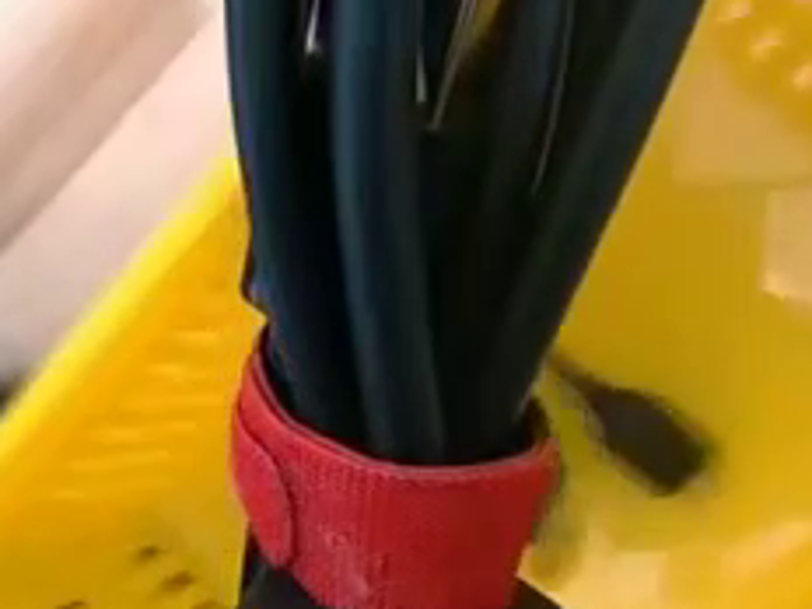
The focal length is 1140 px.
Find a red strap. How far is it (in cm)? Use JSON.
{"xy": [400, 537], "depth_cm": 8.6}
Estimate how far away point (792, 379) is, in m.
0.191
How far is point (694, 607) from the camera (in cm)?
20.1
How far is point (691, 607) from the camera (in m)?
0.201
